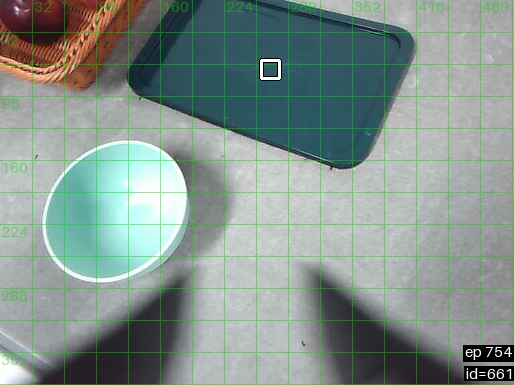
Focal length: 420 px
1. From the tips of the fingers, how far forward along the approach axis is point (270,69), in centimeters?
34.1
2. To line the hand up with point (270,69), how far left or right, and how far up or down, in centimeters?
right by 2.3 / up by 1.7
